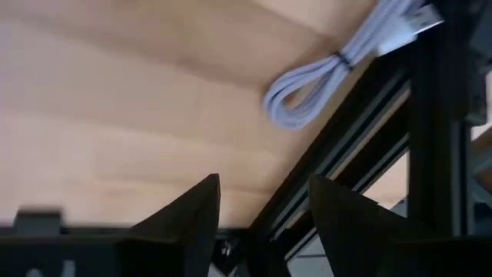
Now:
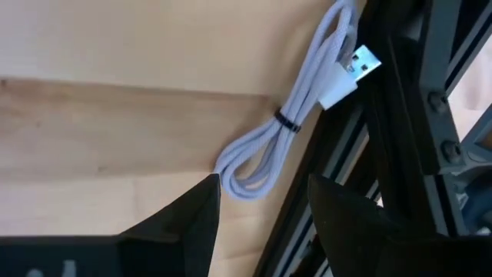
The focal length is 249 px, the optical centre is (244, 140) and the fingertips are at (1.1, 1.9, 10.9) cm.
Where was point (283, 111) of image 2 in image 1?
[343, 51]
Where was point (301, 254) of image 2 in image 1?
[304, 206]
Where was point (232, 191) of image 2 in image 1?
[276, 117]
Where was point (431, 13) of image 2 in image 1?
out of view
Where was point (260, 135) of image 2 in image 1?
[316, 69]
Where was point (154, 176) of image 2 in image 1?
[217, 83]
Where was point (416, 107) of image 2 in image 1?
[461, 63]
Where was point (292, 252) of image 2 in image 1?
[296, 204]
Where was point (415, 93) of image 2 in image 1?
[464, 52]
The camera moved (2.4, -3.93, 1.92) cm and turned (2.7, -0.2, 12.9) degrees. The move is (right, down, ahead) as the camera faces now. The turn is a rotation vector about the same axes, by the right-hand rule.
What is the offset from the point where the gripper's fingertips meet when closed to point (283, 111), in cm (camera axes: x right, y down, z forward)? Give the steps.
Match in image 1: (343, 51)
Lens distortion: small
Corrected for the turn = (343, 51) rotated by (-2.7, 0.2, -12.9) degrees = (322, 44)
Disparity in y = 44 - 111 = -67 px
Pixels from centre = 44 - 140 = -96 px
Depth = (focal length · move down - pixels from centre · move ahead) / disparity = (249 · (-3.93) - (-96) · 1.92) / (-67) = (-978.57 - (-184.32)) / (-67) = -794.25 / (-67) = 11.9 cm
Right of the camera = (x - centre x) · depth / focal length = (283 - 244) · 11.9 / 249 = 1.9 cm
Down from the camera = (y - centre y) · depth / focal length = (111 - 140) · 11.9 / 249 = -1.4 cm
From the fingertips = (right, down, depth) - fingertips = (1.9, -1.4, 11.9) - (1.1, 1.9, 10.9) = (0.8, -3.3, 1.0) cm
If I closed now, would that point be between the fingertips? no
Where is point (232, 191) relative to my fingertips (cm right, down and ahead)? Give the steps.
Match in image 1: (276, 117)
Lens distortion: small
Corrected for the turn = (276, 117) rotated by (-2.7, 0.2, -12.9) degrees = (272, 122)
Disparity in y = 122 - 191 = -69 px
Pixels from centre = 122 - 140 = -18 px
Depth = (focal length · move down - pixels from centre · move ahead) / disparity = (249 · (-3.93) - (-18) · 1.92) / (-69) = (-978.57 - (-34.56)) / (-69) = -944.01 / (-69) = 13.7 cm
Right of the camera = (x - centre x) · depth / focal length = (232 - 244) · 13.7 / 249 = -0.7 cm
Down from the camera = (y - centre y) · depth / focal length = (191 - 140) · 13.7 / 249 = 2.8 cm
From the fingertips = (right, down, depth) - fingertips = (-0.7, 2.8, 13.7) - (1.1, 1.9, 10.9) = (-1.8, 0.9, 2.8) cm
If I closed now, would that point be between the fingertips? no
